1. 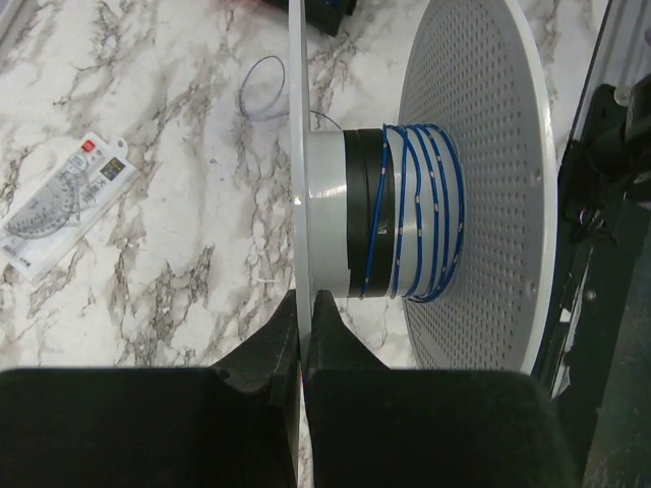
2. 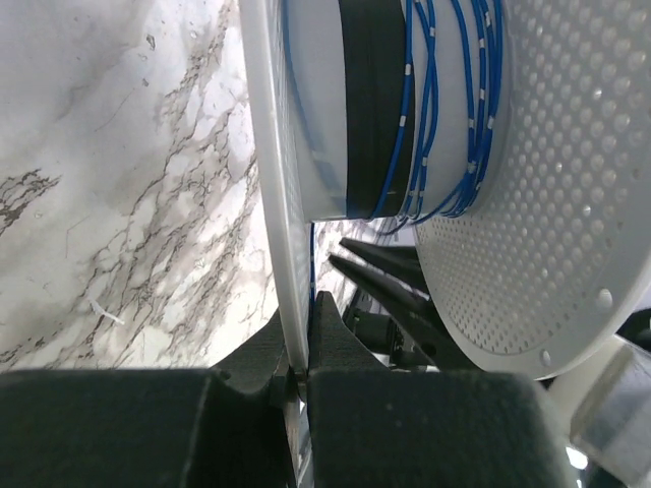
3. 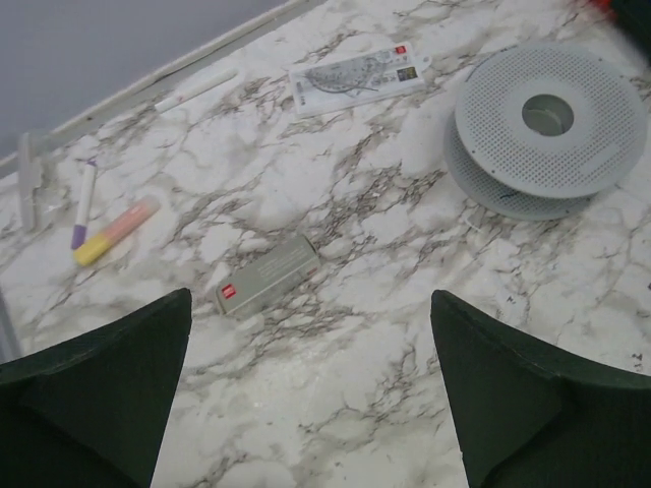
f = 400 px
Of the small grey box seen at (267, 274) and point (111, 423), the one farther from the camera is the small grey box seen at (267, 274).
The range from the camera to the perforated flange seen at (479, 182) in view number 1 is 144 mm.
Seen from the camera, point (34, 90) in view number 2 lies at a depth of 178 mm.
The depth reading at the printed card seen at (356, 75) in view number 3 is 545 mm.
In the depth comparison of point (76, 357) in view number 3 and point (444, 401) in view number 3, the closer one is point (76, 357) in view number 3.
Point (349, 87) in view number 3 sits 540 mm from the camera.
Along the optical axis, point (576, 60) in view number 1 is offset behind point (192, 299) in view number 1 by 80 mm.
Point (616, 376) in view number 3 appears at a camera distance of 70 mm.
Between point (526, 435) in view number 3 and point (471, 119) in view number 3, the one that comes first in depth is point (526, 435) in view number 3.
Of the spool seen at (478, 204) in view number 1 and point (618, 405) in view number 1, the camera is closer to the spool seen at (478, 204) in view number 1.
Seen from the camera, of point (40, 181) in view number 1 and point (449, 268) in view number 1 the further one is point (40, 181) in view number 1.
